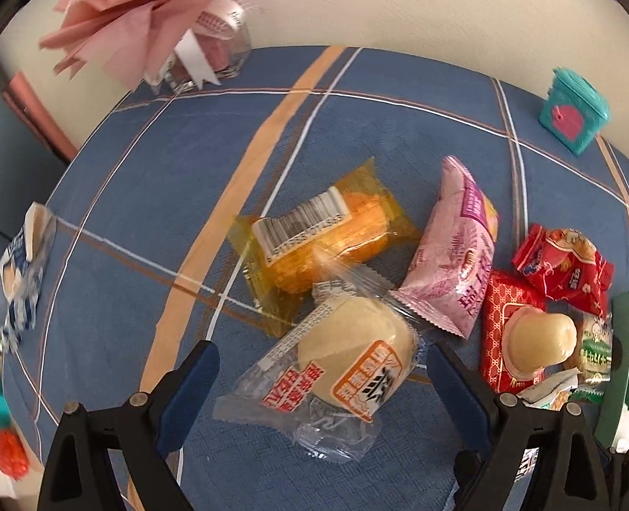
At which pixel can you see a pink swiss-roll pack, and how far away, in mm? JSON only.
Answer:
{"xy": [453, 253], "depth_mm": 123}

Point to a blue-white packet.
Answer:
[22,266]

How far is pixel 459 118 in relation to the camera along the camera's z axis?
0.700 feet

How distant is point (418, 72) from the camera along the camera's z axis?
25.7 centimetres

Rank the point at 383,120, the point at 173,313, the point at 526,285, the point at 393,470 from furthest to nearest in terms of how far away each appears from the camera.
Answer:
the point at 383,120 → the point at 173,313 → the point at 526,285 → the point at 393,470

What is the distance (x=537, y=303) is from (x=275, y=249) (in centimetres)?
17.4

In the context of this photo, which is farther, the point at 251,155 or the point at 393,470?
the point at 251,155

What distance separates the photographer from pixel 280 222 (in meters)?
0.133

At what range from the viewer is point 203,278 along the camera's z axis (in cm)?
17.8

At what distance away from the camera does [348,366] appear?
97 mm

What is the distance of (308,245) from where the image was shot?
0.422ft

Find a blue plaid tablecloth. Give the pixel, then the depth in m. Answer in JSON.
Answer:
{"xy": [148, 166], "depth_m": 0.244}

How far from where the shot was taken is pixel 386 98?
0.770 feet

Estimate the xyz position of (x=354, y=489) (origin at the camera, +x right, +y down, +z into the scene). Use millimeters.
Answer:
(23, 139, 112)

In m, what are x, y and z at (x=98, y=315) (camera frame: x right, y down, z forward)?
(-0.195, 0.050, 0.178)

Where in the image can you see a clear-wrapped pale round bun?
(348, 353)

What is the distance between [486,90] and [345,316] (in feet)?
1.100

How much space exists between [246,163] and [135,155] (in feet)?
0.573

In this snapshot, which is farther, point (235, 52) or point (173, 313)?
point (235, 52)

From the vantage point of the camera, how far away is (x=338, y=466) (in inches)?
4.74

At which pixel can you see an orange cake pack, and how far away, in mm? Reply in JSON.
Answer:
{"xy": [322, 236], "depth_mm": 130}

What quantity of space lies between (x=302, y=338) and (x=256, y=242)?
5.6cm
